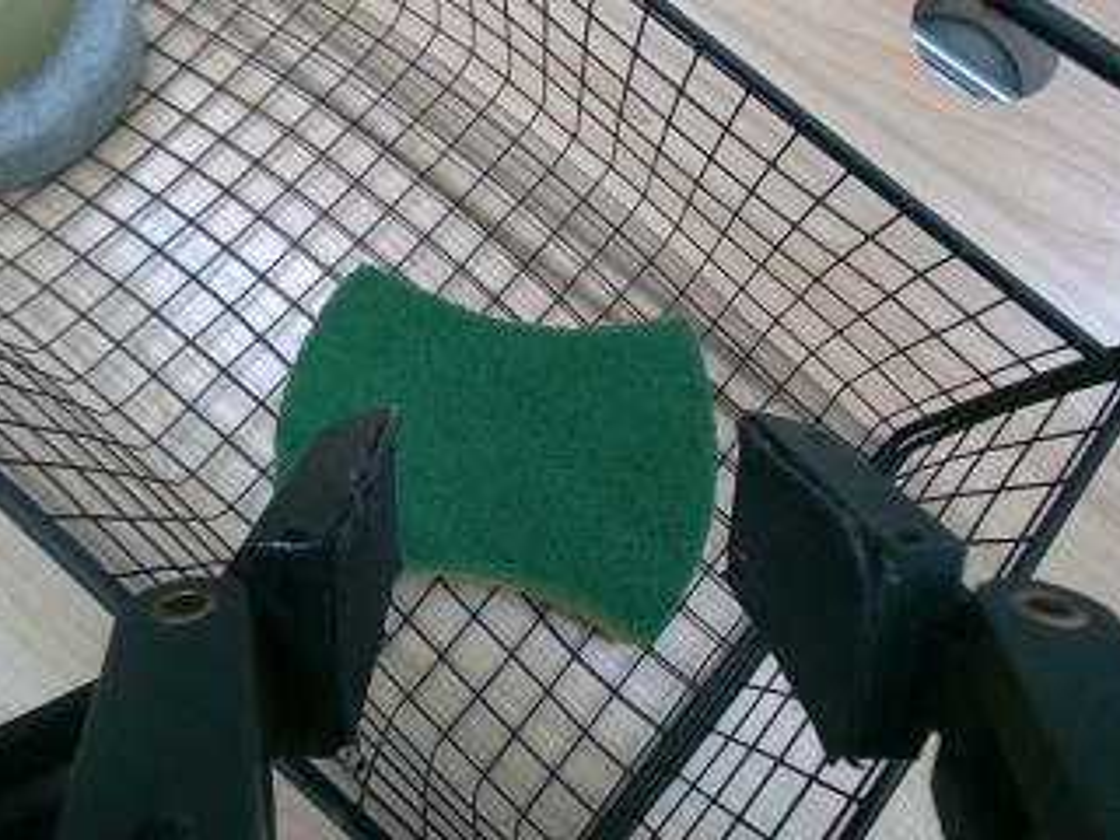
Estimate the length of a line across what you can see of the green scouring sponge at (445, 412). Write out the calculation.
Physical size ~ 9.9 cm
Edge pixels: (296, 363), (711, 501)
Size in pixels = sqrt((711 - 296)**2 + (501 - 363)**2) = 437 px
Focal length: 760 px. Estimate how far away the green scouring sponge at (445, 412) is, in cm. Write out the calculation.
Depth = focal length * physical size / size in pixels = 760 * 9.9 / 437 = 17.2 cm
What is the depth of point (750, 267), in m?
0.217
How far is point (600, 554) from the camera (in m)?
0.168
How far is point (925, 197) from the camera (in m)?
0.228
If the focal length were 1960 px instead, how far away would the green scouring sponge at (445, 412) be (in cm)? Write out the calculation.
Depth = focal length * physical size / size in pixels = 1960 * 9.9 / 437 = 44.4 cm
